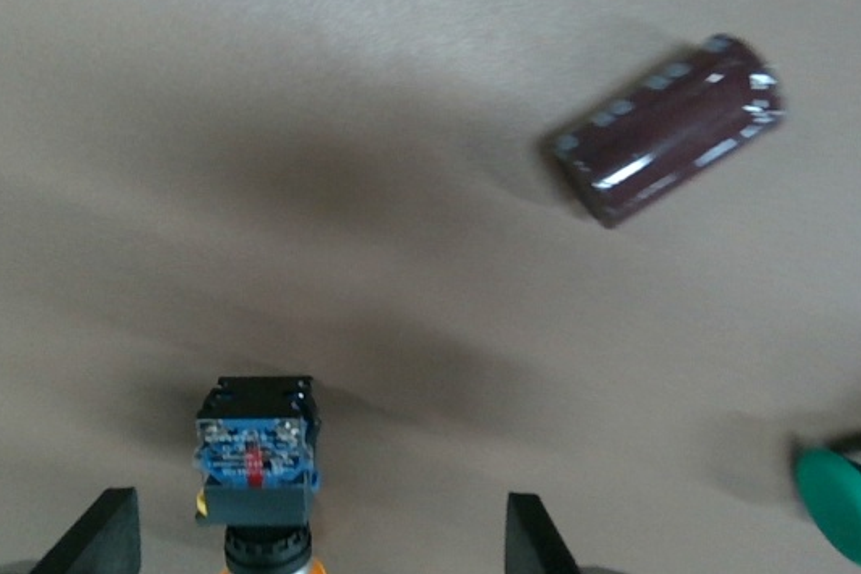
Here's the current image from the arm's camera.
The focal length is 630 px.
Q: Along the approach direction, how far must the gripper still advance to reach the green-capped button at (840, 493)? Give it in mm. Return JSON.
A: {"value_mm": 32}
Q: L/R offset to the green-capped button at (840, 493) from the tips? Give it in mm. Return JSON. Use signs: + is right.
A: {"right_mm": 163}
